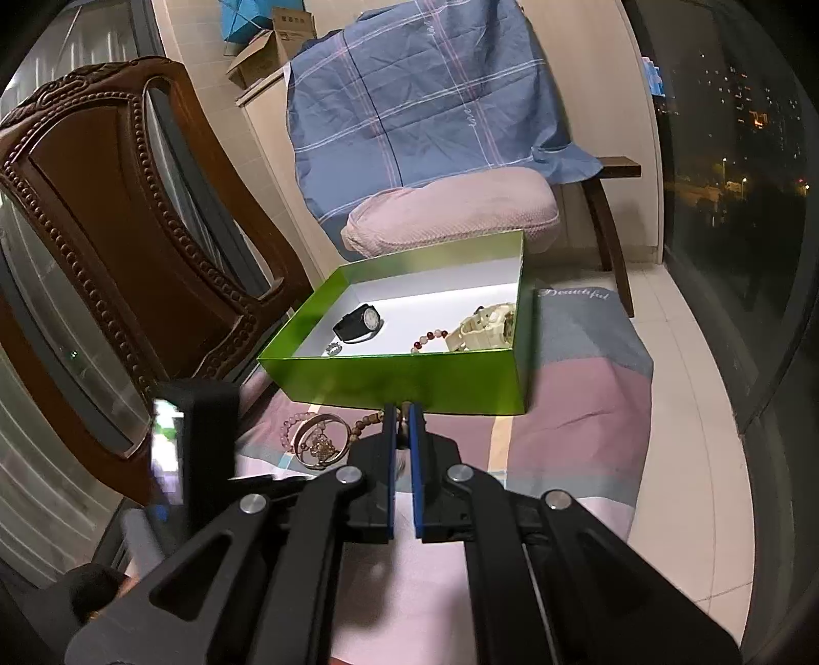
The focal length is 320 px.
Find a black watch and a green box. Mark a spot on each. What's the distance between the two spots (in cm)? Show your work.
Black watch: at (362, 322), depth ≈ 39.9 cm
Green box: at (436, 285), depth ≈ 42.4 cm
Difference across the image ≈ 10.9 cm
Depth difference = 42.4 - 39.9 = 2.5 cm
Total distance = sqrt(difference across the image^2 + depth difference^2) = sqrt(10.9^2 + 2.5^2) = 11.2 cm
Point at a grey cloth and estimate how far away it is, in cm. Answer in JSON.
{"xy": [425, 91], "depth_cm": 80.3}
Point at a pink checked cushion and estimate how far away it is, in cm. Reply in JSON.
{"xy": [510, 197], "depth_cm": 44.6}
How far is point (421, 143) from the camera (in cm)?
91.3
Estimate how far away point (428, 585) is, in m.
0.15
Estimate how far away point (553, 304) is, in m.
0.32
